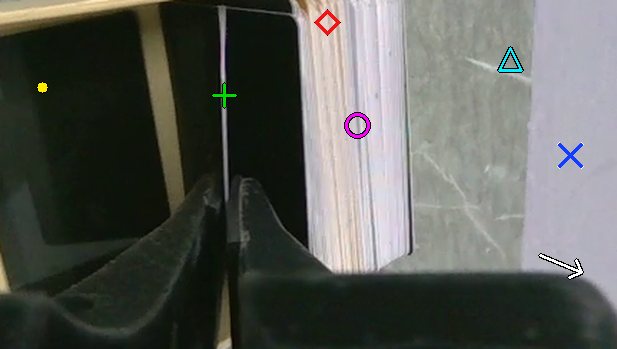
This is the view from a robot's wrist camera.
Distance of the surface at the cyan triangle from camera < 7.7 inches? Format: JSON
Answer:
{"result": false}
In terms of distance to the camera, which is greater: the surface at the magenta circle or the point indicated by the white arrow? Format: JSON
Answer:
{"result": "point indicated by the white arrow"}
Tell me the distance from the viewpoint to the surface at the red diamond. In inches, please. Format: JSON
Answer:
{"result_in": 6.2}
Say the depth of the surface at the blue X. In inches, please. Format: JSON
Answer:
{"result_in": 14.2}
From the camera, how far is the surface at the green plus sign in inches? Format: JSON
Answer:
{"result_in": 6.9}
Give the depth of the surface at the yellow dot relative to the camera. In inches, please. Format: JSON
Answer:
{"result_in": 6.4}
